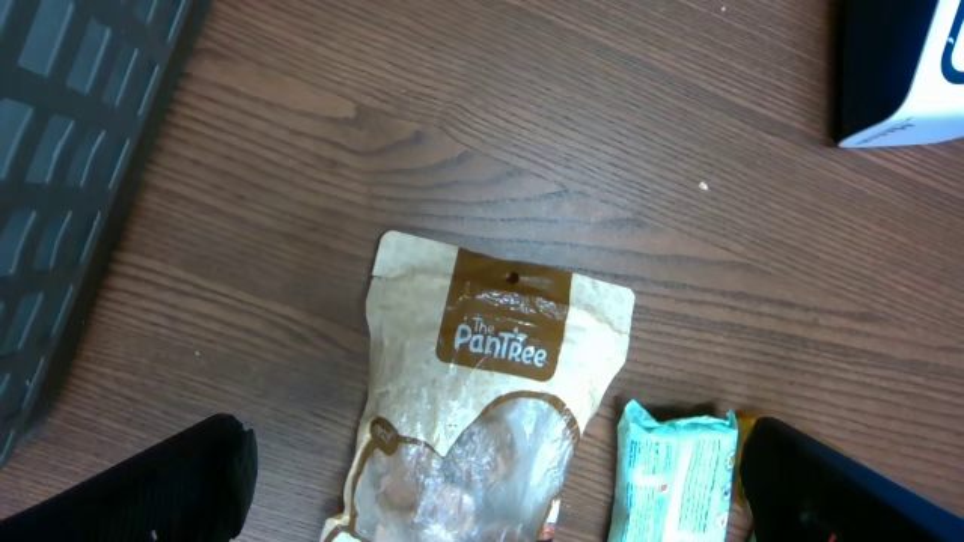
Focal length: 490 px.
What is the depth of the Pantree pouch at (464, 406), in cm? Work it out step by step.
Real span ~ 12.6 cm
Edge pixels: (370, 388), (581, 429)
Apparent span = sqrt((581 - 370)**2 + (429 - 388)**2) = 215 px
Distance = focal length * real span / apparent span = 490 * 12.6 / 215 = 28.7 cm
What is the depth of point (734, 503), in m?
0.329
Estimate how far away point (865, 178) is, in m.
0.326
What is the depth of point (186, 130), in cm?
27.0
